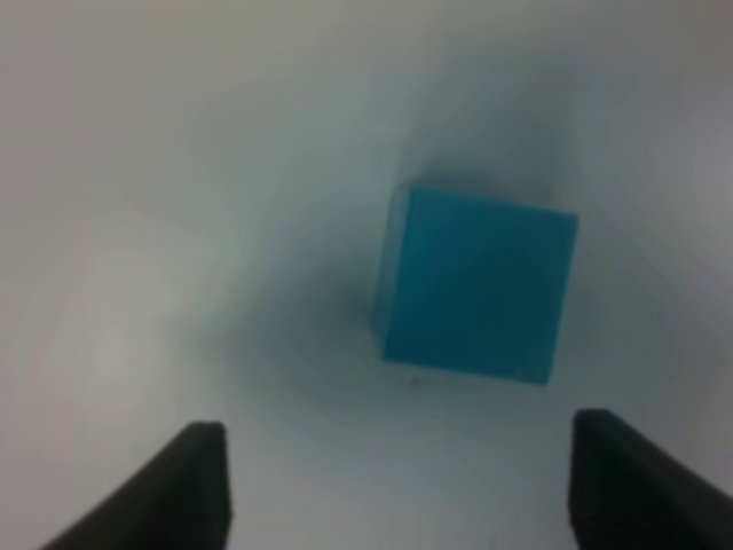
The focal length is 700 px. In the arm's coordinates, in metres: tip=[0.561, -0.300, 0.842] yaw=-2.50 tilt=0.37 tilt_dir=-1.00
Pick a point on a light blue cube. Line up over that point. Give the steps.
Light blue cube: at (475, 288)
Spot straight below the gripper: (360, 371)
Offset right in the picture: about 0.024 m
Offset up in the picture: about 0.026 m
Picture right, in the arm's axes = (cos(yaw), sin(yaw)) = (cos(-2.50), sin(-2.50)) = (-0.801, -0.598)
Picture up, in the arm's axes = (-sin(yaw), cos(yaw)) = (0.598, -0.801)
Move = offset right * picture right + offset up * picture up = 0.024 * (-0.801, -0.598) + 0.026 * (0.598, -0.801) = (-0.004, -0.035) m
Target = tip + move = (0.561, -0.300) + (-0.004, -0.035) = (0.557, -0.335) m
Length of the move = sqrt((-0.004)^2 + (-0.035)^2) = 0.035 m
Lined up to begin with (within 0.02 m)? 0.035 >= 0.02, so no
